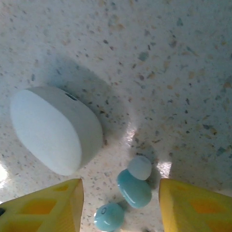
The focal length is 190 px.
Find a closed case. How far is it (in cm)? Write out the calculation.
Location: (54, 128)
Edges: (20, 90), (90, 160)
Span in pixels = √((90 - 20)² + (160 - 90)²) = 99 px
True span ≈ 5.5 cm
Depth = focal length × true span / span in pixels = 190 × 5.5 / 99 = 10.6 cm
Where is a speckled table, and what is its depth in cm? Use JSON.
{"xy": [195, 72], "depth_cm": 7.9}
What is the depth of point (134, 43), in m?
0.089
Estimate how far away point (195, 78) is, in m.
0.079
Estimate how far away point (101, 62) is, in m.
0.101
